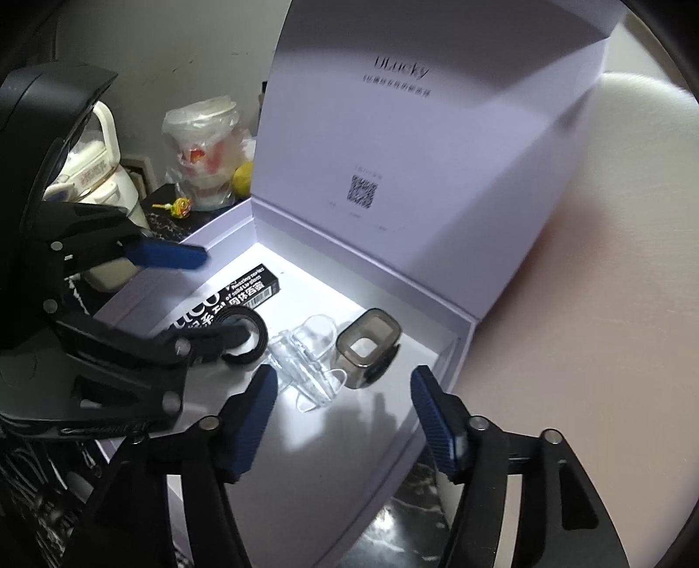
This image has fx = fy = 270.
Operator: Report the depth value at pixel (135, 356). Roughly is fine.
Robot: 8 cm, roughly.
Operator: From where the camera is, is pixel (529, 348) the more distant one compared to pixel (267, 206)? Yes or no?
Robot: no
Operator: What's the range from the camera to pixel (354, 71)? Roughly is fine.
Robot: 13 cm from the camera.
Operator: quick check: pixel (490, 388) or pixel (301, 244) closer to cam?
Robot: Pixel (490, 388).
Operator: Pixel (240, 267) is how far from the camera? Roughly is fine.
Robot: Pixel (240, 267) sits about 24 cm away.
Operator: need distance pixel (354, 71) to pixel (135, 356)
Roughly is fine.
Robot: Around 19 cm.
